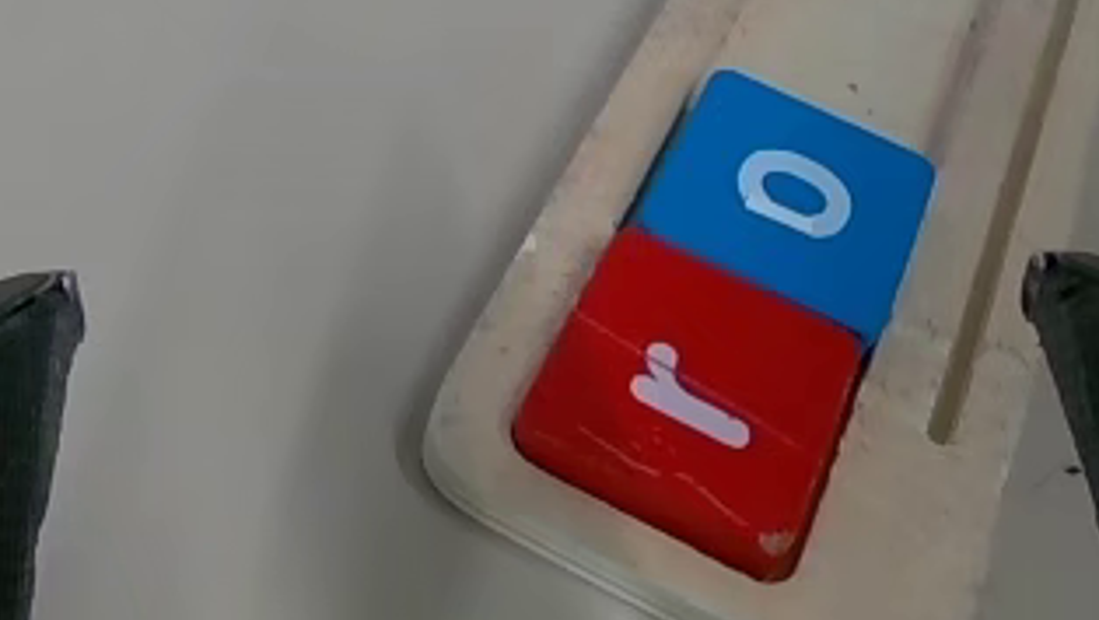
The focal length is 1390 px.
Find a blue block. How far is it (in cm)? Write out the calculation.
Position in the image: (771, 190)
Edges: (676, 137), (909, 258)
Apparent size = sqrt((909 - 676)^2 + (258 - 137)^2) = 263 px
True size ≈ 3.3 cm
Distance from the camera = focal length * true size / apparent size = 1390 * 3.3 / 263 = 17.4 cm
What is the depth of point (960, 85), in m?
0.20
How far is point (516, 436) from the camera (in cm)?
15.2
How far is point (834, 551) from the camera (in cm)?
15.1
